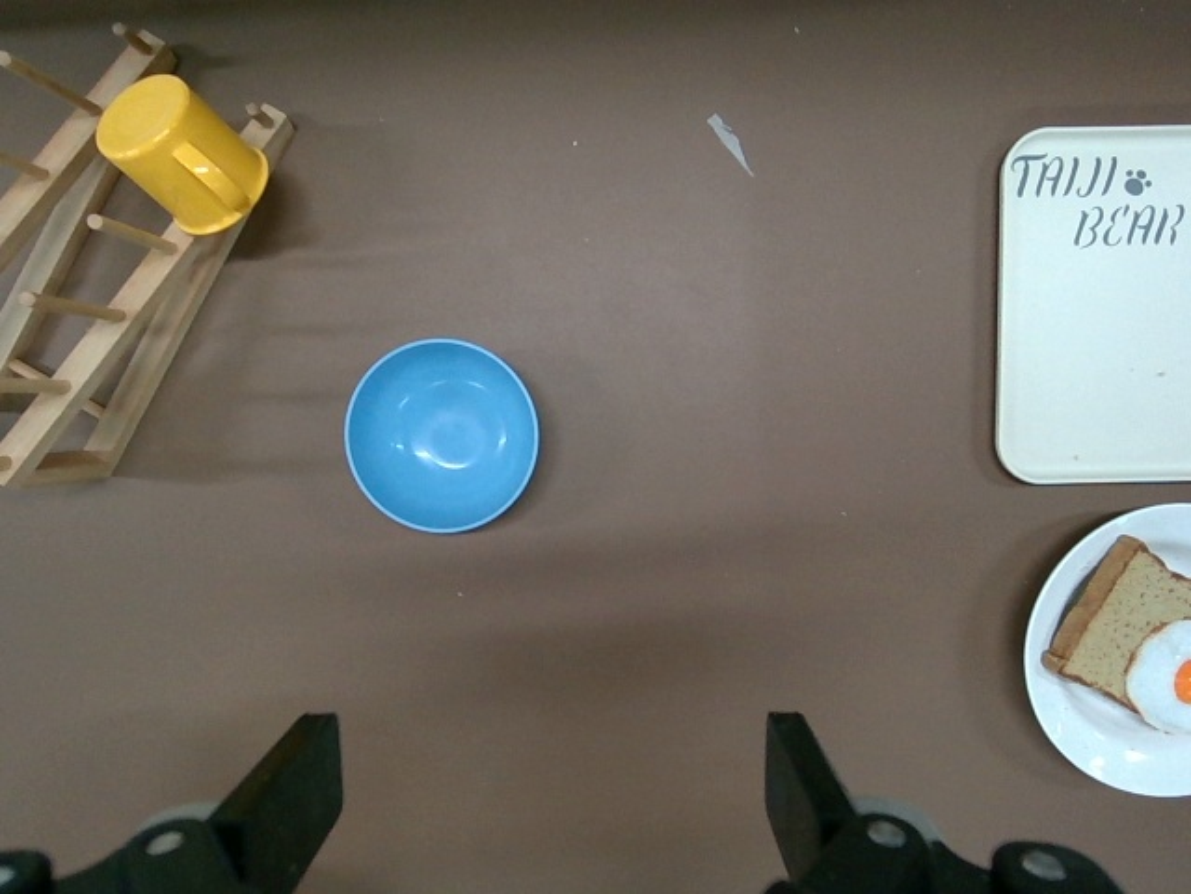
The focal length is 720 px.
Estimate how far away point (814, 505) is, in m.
0.55
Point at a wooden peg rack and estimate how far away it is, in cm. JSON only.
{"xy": [125, 349], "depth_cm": 48.1}
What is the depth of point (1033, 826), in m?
0.57
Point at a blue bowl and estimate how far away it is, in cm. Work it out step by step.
Location: (440, 429)
Endpoints: (345, 435), (538, 435)
Apparent span = 538 - 345 = 193 px
Actual span ≈ 13.3 cm
Depth = focal length × actual span / apparent span = 720 × 13.3 / 193 = 49.6 cm
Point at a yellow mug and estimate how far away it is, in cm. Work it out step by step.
Location: (159, 131)
Endpoints: (147, 191), (216, 118)
Apparent span = √((216 - 147)² + (191 - 118)²) = 100 px
Actual span ≈ 6.2 cm
Depth = focal length × actual span / apparent span = 720 × 6.2 / 100 = 44.6 cm
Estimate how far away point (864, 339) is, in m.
0.55
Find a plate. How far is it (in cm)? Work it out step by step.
Location: (1093, 321)
Endpoints: (1093, 127), (1093, 481)
Apparent span = 481 - 127 = 354 px
Actual span ≈ 26.5 cm
Depth = focal length × actual span / apparent span = 720 × 26.5 / 354 = 53.9 cm
